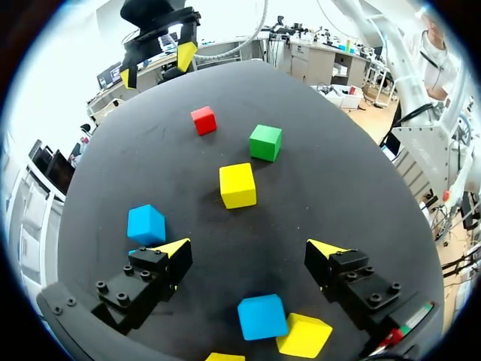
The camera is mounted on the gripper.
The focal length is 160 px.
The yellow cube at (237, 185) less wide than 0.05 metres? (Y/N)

Y.

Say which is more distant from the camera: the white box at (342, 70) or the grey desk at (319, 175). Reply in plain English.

In terms of distance to the camera, between the white box at (342, 70) and the grey desk at (319, 175) the larger belongs to the white box.

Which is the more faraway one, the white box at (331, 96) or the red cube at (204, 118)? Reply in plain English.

Comparing how far the white box at (331, 96) and the red cube at (204, 118) are from the camera, the farther is the white box.

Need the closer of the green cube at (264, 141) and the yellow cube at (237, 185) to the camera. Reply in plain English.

Between the green cube at (264, 141) and the yellow cube at (237, 185), the one closer to the camera is the yellow cube.

